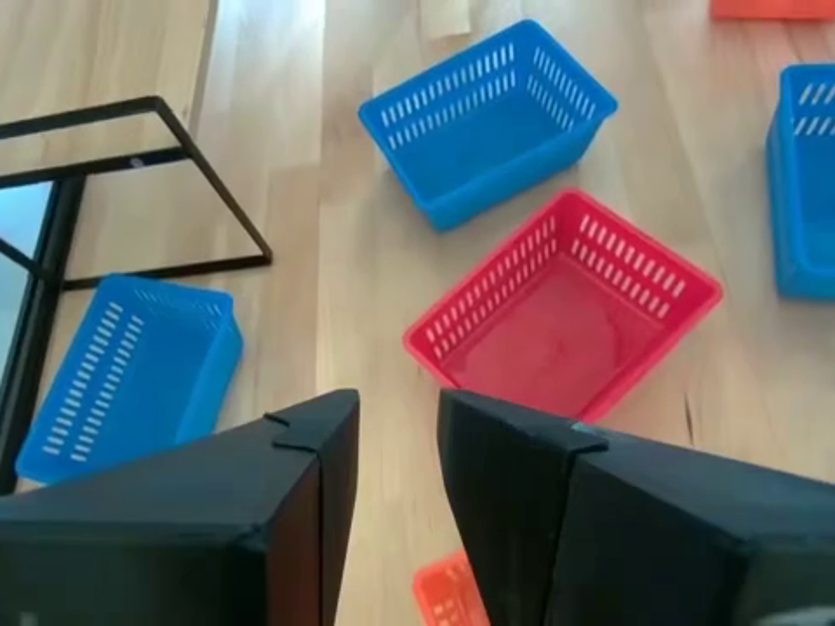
Tell me whether the orange basket at (446, 593) is above or below the gripper axis in the wrist view, and how far.
Down: 184 mm.
How far to the side of the end effector does the blue basket at (486, 124) lie?
Right: 103 mm.
Is the gripper to the left of the orange basket at (446, 593) in the image?
Yep.
